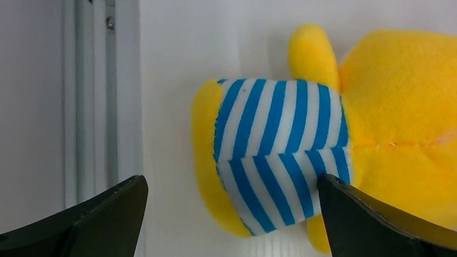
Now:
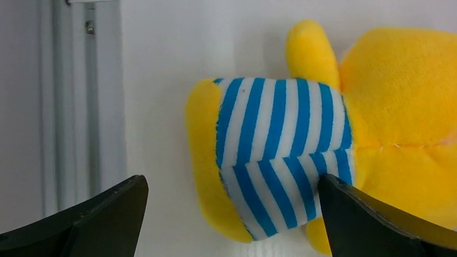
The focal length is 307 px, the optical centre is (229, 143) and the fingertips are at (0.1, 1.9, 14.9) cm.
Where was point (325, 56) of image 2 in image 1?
[326, 57]
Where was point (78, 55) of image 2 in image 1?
[99, 50]
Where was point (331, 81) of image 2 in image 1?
[330, 82]
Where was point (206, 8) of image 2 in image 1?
[219, 8]
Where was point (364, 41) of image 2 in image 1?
[364, 43]
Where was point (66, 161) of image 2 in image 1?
[86, 155]
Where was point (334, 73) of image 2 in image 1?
[334, 74]
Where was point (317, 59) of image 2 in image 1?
[318, 61]
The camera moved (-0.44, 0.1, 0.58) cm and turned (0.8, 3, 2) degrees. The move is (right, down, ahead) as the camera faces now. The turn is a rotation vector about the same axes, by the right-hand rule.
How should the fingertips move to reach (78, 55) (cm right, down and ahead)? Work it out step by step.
In image 1: (99, 50)
Lens distortion: small
Without the rotation = (99, 50) rotated by (-0.8, -3, -2) degrees = (77, 57)
Shift in y = 57 − 55 = 2 px, too small to triangulate
Depth by eye ≈ 22.8 cm
Right of the camera ≈ -11.3 cm
Down from the camera ≈ -6.7 cm
From the fingertips = (right, down, depth) − fingertips = (-11.3, -6.7, 22.8) − (0.1, 1.9, 14.9) = (-11.4, -8.6, 7.9) cm
If I closed now, would that point be between the fingertips? no
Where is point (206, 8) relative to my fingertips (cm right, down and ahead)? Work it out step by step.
In image 1: (219, 8)
Lens distortion: small
Without the rotation = (219, 8) rotated by (-0.8, -3, -2) degrees = (198, 13)
Shift in x = 198 − 206 = -8 px, too small to triangulate
Depth by eye ≈ 21.5 cm
Right of the camera = (x − centre x) × depth / focal length = (206 − 229) × 21.5 / 307 = -1.6 cm
Down from the camera = (y − centre y) × depth / focal length = (8 − 143) × 21.5 / 307 = -9.5 cm
From the fingertips = (right, down, depth) − fingertips = (-1.6, -9.5, 21.5) − (0.1, 1.9, 14.9) = (-1.7, -11.4, 6.6) cm
If I closed now, would that point be between the fingertips? no
